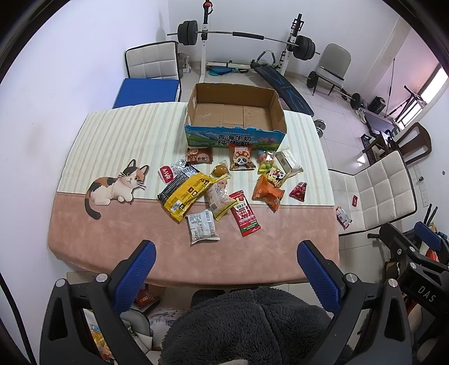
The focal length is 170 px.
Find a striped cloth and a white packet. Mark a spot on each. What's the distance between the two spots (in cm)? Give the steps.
Striped cloth: at (147, 133), depth ≈ 61.8 cm
White packet: at (201, 225), depth ≈ 48.9 cm
Offset in the image plane ≈ 41.0 cm
Depth offset = 61.8 - 48.9 = 12.9 cm
Straight-line distance = √(offset in the image plane² + depth offset²) = √(41.0² + 12.9²) = 43.0 cm
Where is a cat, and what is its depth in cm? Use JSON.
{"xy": [119, 188], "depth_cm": 52.6}
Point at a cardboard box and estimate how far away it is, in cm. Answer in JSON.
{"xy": [225, 114], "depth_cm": 66.9}
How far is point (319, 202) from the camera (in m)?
0.56
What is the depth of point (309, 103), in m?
1.82
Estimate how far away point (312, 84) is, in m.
1.85
